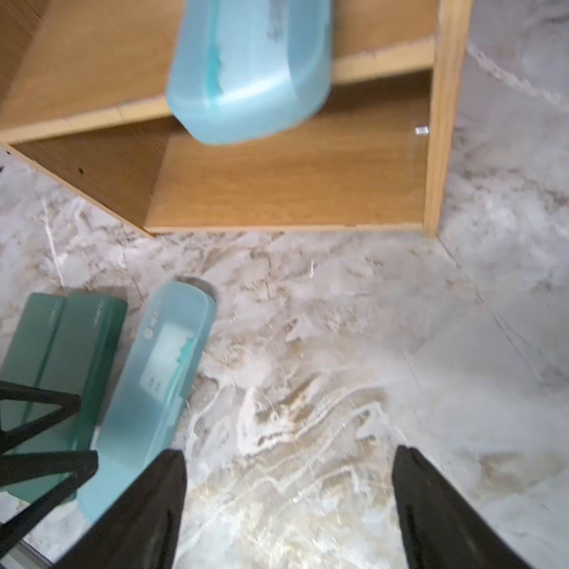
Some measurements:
Query: To center the gripper on the light blue case seen at [251, 69], go left or right?
Result: left
Query: Suppose you drive the end effector forward by 0.21 meters. Would you still come up short of the light blue case seen at [251, 69]? Return a boolean.
Result: False
Query: Looking through the gripper camera, what's the vertical distance between the gripper's aim line and the light blue case seen at [251, 69], in metres? Roughly is fine.
Result: up: 0.10
